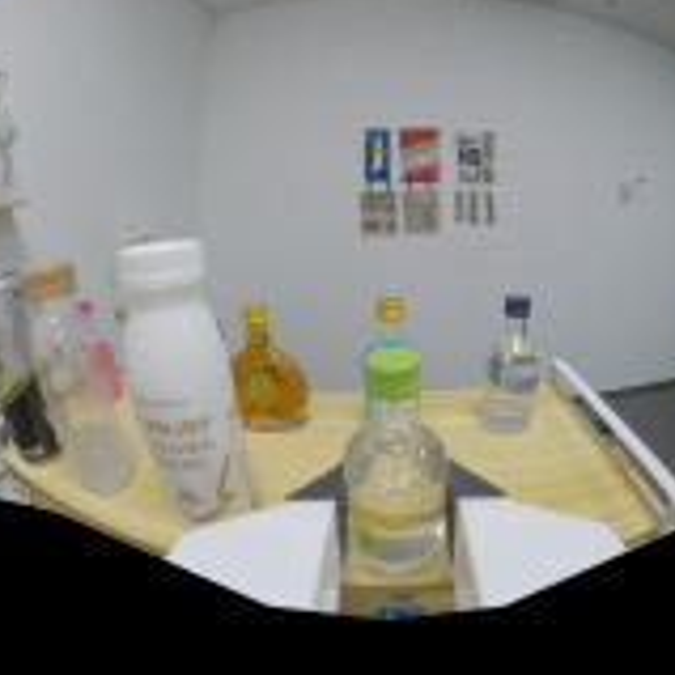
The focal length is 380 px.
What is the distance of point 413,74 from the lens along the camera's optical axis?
1541 mm

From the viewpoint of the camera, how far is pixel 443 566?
0.481ft

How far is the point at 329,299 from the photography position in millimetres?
2008

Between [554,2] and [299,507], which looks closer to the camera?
[299,507]

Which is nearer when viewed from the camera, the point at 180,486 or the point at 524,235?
the point at 180,486

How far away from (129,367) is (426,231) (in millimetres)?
1848

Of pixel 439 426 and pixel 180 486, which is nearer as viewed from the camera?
pixel 180 486

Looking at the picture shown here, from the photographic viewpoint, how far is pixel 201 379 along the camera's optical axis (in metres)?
0.146

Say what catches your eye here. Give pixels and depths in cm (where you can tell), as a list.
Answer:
- yellow cap (388, 312): 23.4 cm
- green cap (392, 371): 10.6 cm
- clear blue-capped bottle (515, 367)
- tall white bottle (176, 379): 14.0 cm
- round amber bottle (265, 379): 26.2 cm
- wooden top shelf (558, 456): 20.8 cm

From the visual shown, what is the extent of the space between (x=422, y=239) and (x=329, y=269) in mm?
519

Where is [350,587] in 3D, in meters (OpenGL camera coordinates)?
(0.001, -0.119, -0.145)

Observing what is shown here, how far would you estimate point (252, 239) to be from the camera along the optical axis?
195.8 cm

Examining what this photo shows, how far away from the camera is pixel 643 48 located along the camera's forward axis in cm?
114.4

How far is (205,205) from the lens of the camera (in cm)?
193.1

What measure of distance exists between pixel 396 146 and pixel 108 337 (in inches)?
63.77

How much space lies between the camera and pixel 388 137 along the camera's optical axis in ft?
5.518

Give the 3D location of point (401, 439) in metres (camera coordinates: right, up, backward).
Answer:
(0.020, -0.034, -0.118)

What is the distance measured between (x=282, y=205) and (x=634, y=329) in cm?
228.7
